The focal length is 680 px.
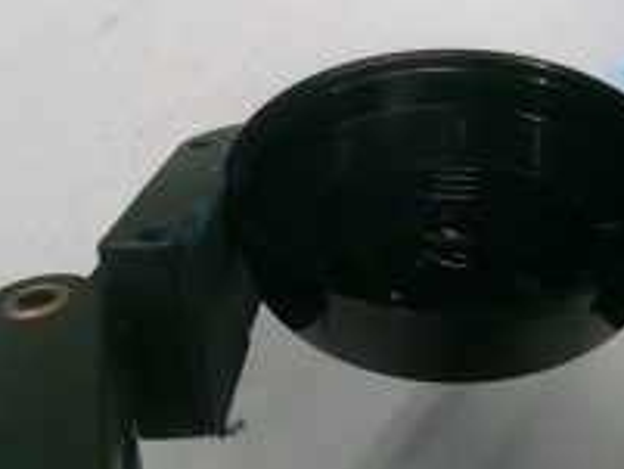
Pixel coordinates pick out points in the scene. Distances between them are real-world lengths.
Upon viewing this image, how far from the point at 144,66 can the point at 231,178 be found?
11.7cm

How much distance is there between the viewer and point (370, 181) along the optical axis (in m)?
0.110

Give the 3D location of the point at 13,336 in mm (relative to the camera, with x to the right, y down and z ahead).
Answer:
(-30, 10, 73)

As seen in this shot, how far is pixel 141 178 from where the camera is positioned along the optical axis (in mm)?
178

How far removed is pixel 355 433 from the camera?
0.136 m

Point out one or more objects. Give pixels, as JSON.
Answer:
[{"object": "black round cap", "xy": [454, 212]}]

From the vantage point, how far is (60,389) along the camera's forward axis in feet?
0.215

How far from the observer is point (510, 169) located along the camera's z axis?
107 millimetres

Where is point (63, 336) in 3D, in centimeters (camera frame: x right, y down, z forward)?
(-2.5, 1.0, 7.2)

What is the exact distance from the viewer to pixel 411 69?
0.107m

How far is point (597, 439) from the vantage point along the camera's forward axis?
12.4cm

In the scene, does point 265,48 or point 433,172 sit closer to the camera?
point 433,172

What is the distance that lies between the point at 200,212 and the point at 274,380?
7.0 centimetres

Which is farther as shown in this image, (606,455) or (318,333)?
(606,455)

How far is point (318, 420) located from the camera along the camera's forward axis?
139 mm

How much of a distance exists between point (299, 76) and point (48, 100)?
72mm

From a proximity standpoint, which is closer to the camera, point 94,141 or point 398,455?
point 398,455

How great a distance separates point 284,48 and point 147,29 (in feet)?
0.143
